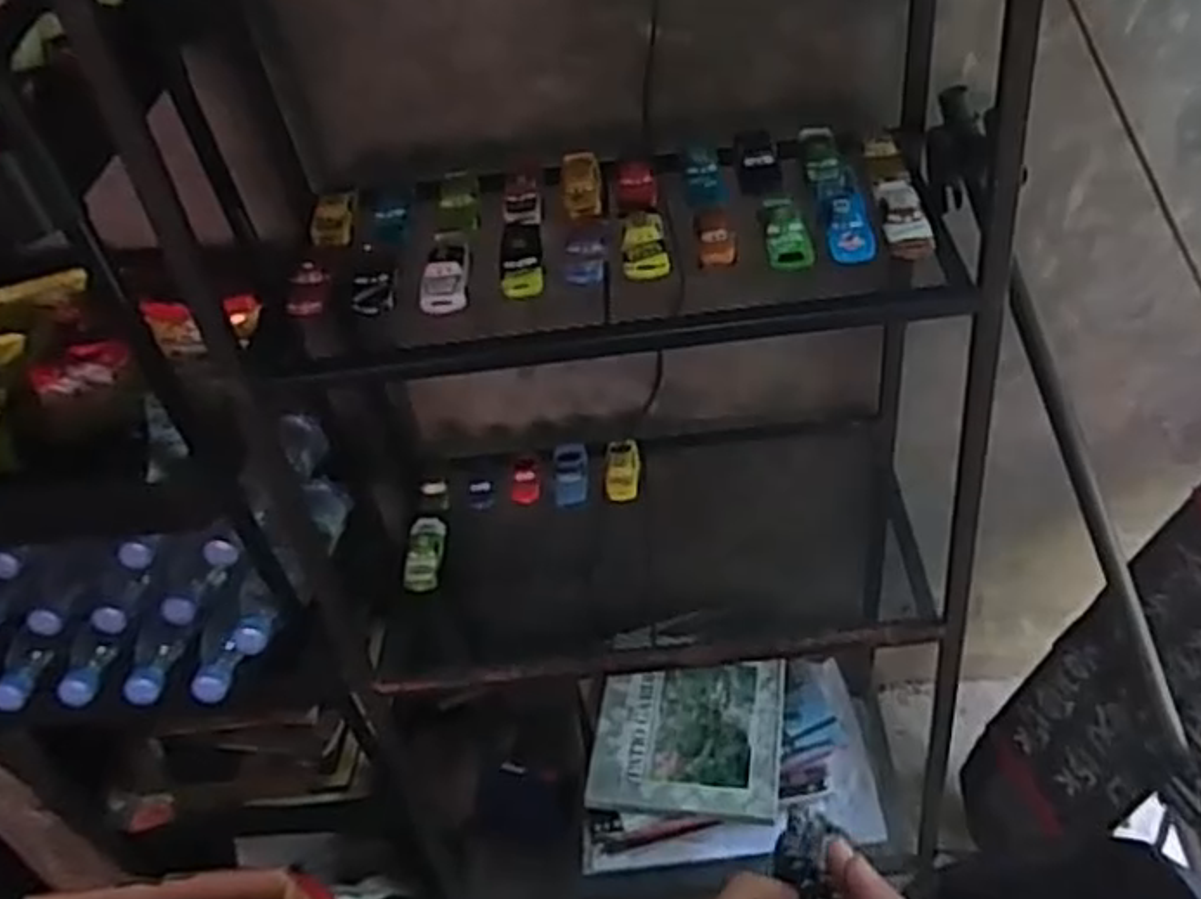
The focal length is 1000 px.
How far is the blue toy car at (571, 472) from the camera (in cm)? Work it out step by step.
Opposite edges: (571, 444), (571, 507)
Physical size ≈ 7.2 cm
Apparent size = 507 - 444 = 63 px
Depth = focal length * physical size / apparent size = 1000 * 7.2 / 63 = 114.3 cm
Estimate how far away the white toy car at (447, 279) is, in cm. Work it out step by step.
Opposite edges: (446, 231), (442, 316)
Physical size ≈ 6.9 cm
Apparent size = sqrt((446 - 442)^2 + (316 - 231)^2) = 85 px
Depth = focal length * physical size / apparent size = 1000 * 6.9 / 85 = 81.2 cm
